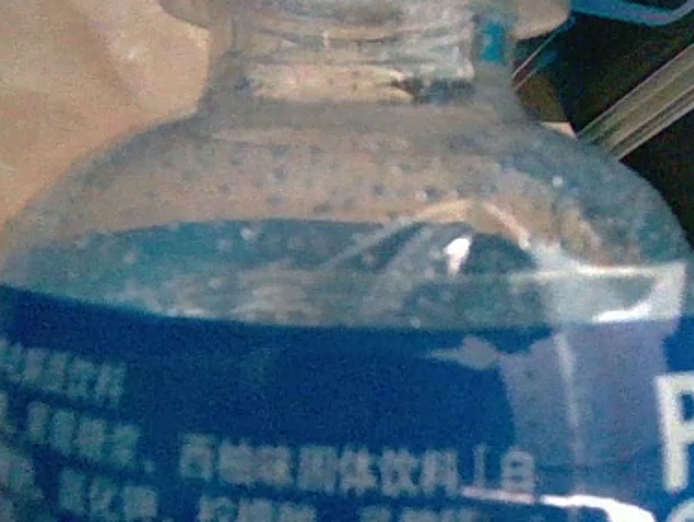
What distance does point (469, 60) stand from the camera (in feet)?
0.238

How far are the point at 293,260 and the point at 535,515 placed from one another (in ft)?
0.086

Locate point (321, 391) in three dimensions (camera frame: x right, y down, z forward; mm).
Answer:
(-2, 9, 50)

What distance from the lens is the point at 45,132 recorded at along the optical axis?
17.7 centimetres

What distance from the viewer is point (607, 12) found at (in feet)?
1.930

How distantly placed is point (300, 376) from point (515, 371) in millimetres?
16

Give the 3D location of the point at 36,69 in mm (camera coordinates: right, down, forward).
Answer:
(-68, -42, 156)

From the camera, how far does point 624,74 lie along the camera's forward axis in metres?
0.699

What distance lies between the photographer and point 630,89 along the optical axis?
73.0 centimetres

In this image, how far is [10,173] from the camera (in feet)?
0.606

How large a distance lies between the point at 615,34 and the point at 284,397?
0.652 metres

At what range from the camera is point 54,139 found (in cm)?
18.1

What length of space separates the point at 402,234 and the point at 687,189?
0.749 meters

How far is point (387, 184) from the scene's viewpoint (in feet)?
0.209

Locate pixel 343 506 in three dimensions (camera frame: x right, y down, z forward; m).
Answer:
(0.000, 0.016, 0.048)

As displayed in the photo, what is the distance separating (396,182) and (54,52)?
120 mm

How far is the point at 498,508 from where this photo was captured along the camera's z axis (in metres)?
0.050
